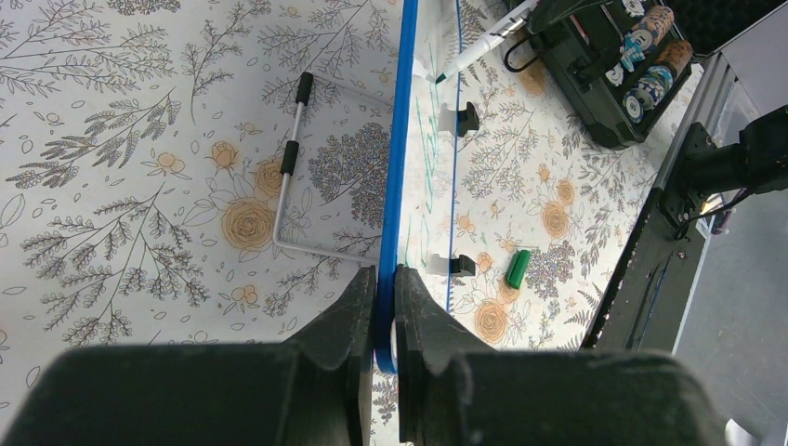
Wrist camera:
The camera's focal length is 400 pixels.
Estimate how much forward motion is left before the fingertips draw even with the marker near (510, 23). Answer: 147 millimeters.
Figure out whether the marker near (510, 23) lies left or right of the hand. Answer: Right.
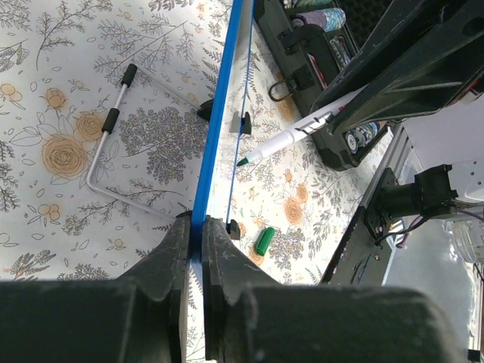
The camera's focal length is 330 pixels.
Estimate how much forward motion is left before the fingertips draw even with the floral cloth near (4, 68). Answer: 173 millimeters.
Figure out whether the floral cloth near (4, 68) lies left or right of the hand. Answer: Left.
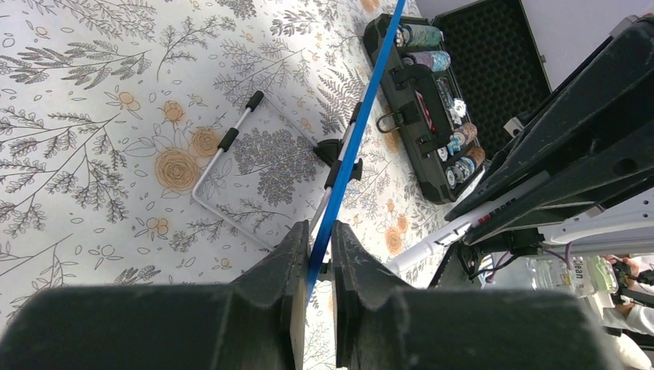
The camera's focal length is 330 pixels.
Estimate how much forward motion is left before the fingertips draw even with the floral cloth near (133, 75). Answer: 175 millimeters.
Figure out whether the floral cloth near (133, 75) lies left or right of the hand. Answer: Left.
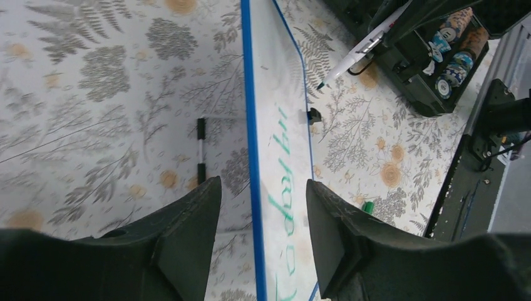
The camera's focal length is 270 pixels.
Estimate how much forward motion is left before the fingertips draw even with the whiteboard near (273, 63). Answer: 129 millimeters.
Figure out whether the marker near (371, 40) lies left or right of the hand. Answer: Right.
